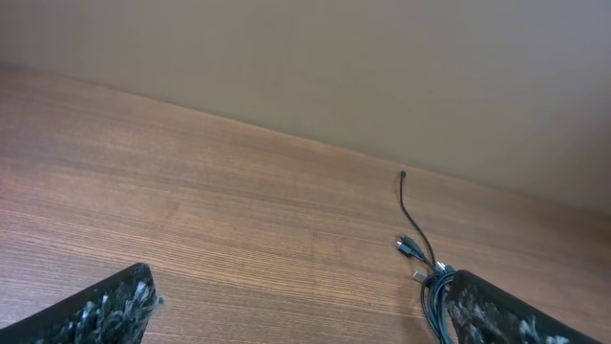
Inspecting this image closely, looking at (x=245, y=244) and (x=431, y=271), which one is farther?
(x=431, y=271)

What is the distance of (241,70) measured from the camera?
0.569m

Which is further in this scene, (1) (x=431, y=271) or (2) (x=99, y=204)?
(1) (x=431, y=271)

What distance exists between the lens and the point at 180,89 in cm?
58.2

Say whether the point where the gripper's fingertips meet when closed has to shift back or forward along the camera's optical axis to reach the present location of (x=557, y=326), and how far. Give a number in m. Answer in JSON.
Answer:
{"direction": "back", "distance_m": 0.033}

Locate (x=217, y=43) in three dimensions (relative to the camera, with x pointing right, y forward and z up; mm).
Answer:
(-157, 543, 228)

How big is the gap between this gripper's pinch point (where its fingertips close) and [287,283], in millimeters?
227

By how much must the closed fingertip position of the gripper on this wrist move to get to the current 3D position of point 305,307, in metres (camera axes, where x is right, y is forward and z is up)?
(-0.001, 0.195, -0.092)

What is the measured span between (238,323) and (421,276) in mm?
229

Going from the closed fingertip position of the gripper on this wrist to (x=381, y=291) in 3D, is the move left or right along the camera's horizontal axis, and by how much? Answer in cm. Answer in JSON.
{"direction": "right", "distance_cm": 8.2}

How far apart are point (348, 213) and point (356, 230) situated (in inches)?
1.43

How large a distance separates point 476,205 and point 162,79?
2.105 feet

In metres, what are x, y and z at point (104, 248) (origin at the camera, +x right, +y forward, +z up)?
(-0.184, 0.279, -0.069)

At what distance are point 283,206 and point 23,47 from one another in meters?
0.538

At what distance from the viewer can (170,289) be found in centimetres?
26.6

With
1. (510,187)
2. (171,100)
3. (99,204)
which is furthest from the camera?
(510,187)

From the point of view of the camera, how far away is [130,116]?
0.498 m

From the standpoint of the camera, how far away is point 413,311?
324 millimetres

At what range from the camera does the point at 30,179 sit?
0.324 m

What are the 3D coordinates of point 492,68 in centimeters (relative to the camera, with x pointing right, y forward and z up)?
(35.3, 58.4, 19.9)

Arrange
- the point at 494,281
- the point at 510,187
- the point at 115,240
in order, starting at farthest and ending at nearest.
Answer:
1. the point at 510,187
2. the point at 494,281
3. the point at 115,240

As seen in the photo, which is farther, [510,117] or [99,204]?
[510,117]

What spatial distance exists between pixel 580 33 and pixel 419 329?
61.4 cm

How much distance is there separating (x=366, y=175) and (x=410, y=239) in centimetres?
16.9

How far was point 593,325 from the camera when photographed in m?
0.393

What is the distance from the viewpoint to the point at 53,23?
0.513 metres

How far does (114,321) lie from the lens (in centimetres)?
7.7
